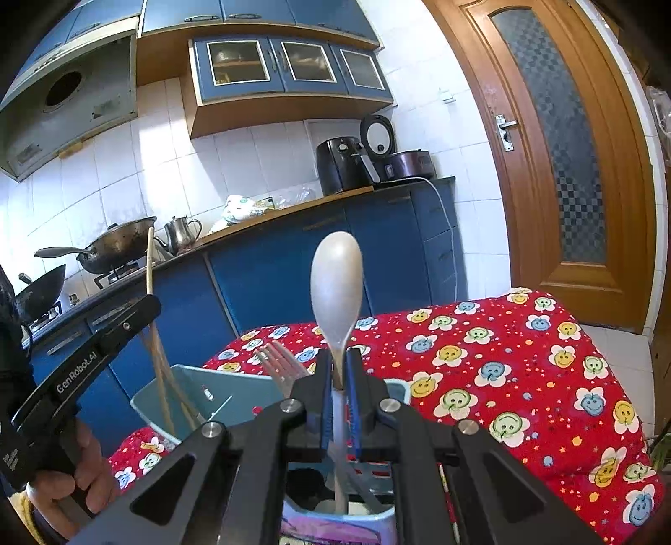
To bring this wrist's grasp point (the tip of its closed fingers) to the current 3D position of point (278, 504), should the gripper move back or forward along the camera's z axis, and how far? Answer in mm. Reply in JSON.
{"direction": "back", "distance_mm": 83}

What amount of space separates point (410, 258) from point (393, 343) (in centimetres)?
79.1

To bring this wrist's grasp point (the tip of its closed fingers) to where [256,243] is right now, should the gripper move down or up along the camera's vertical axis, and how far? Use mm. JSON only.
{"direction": "up", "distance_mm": 166}

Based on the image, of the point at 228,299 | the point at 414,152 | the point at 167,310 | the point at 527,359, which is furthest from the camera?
the point at 414,152

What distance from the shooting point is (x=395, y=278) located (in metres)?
1.009

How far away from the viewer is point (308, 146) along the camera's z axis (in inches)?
49.18

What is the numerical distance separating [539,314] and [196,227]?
1.111 metres

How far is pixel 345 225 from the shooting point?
2.748 ft

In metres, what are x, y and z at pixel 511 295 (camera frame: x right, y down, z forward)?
(0.265, 0.006, 0.326)

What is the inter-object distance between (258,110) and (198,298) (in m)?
0.879

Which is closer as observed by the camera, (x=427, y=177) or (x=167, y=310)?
(x=167, y=310)

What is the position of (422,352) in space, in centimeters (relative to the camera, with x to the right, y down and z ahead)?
(10.2, 7.2, 28.6)

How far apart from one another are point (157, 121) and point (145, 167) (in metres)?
0.243

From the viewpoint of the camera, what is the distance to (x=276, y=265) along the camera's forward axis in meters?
0.710

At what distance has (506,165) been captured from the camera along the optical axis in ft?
2.969

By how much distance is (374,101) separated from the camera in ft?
3.698

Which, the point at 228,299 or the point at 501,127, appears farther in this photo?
the point at 501,127

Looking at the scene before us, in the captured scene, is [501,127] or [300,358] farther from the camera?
[501,127]

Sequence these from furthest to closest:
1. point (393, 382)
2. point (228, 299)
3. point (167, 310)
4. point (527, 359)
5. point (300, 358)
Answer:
point (228, 299) > point (167, 310) > point (300, 358) > point (527, 359) > point (393, 382)

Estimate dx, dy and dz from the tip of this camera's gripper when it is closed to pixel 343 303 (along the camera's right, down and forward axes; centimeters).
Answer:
(0.3, -3.0, -0.1)

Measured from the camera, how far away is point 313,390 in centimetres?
8.8

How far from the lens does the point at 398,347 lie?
31.3cm

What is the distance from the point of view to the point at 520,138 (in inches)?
30.71

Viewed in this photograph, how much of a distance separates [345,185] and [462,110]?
29.98 inches

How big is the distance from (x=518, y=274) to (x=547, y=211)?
374 millimetres

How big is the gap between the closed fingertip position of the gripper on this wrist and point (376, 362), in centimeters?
18.4

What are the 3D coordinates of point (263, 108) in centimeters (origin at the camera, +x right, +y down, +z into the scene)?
(-32.4, -81.2, 89.6)
